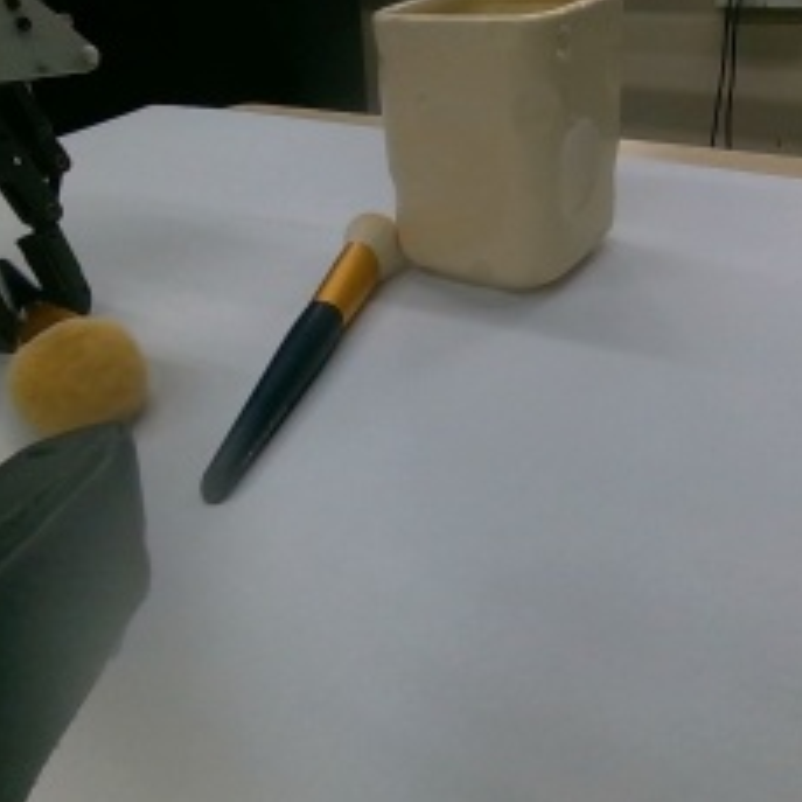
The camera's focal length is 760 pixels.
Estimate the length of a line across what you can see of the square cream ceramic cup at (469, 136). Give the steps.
Real size: about 9.6 cm
Endpoints: (386, 136), (618, 136)
Size in the image = 618 - 386 = 232 px
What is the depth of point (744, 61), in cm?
138.9
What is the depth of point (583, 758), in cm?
15.5
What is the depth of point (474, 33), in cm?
26.6
